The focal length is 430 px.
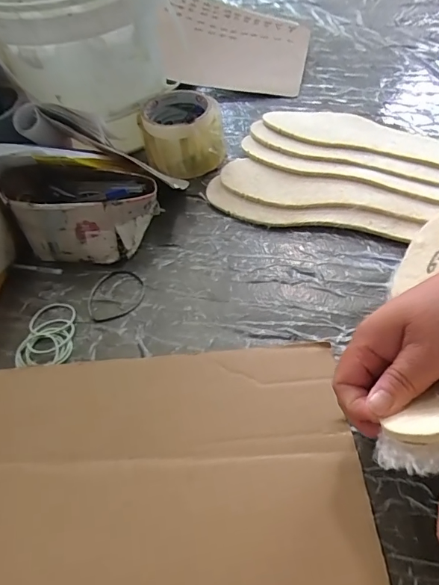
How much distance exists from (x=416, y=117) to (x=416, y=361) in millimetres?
455

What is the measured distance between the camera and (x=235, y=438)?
1.098ft

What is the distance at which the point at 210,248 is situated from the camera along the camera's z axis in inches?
18.54

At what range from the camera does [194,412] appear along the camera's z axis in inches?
13.76

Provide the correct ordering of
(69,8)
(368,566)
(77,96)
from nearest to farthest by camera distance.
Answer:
(368,566) < (69,8) < (77,96)

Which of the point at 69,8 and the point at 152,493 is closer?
the point at 152,493

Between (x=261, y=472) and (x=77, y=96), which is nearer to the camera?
(x=261, y=472)

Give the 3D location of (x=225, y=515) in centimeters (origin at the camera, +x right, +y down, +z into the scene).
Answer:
(0.5, 15.1, 30.4)

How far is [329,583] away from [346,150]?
17.40 inches

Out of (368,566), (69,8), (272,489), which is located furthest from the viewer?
(69,8)

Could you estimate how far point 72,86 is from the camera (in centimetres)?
49.7

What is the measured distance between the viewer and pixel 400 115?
58.2 centimetres

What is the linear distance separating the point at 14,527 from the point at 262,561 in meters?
0.167

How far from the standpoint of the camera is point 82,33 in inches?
17.45

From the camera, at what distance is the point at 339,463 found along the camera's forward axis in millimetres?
315

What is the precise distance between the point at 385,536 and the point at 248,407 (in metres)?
0.126

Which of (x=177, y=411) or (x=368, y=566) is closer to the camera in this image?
(x=368, y=566)

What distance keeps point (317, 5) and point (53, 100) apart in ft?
2.095

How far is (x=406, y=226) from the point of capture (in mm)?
441

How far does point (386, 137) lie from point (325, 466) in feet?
1.341

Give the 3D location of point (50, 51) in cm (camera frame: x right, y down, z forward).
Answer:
(-17.7, -25.4, 45.3)

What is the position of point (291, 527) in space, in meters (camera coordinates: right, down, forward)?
(0.049, 0.157, 0.297)

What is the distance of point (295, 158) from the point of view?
520mm
